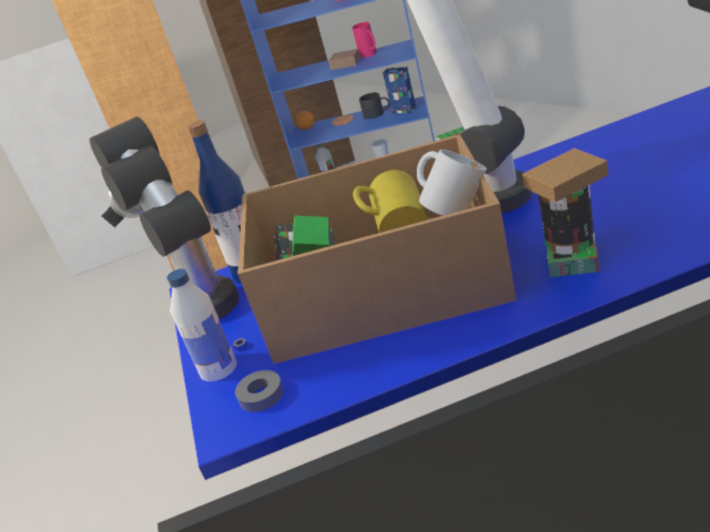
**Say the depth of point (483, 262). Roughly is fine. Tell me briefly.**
113 centimeters or so.

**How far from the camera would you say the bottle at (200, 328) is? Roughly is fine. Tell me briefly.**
I'd estimate 114 centimeters.

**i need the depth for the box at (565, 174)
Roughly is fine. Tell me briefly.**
Roughly 112 centimeters from the viewpoint.

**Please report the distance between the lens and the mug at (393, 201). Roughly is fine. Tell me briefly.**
Its depth is about 119 centimeters.

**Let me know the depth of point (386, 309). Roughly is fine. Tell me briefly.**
About 115 centimeters.

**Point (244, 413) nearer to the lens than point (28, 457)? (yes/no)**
yes

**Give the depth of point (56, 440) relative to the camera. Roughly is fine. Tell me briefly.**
It's roughly 264 centimeters from the lens.

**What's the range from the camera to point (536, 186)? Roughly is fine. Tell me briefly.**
Roughly 113 centimeters.

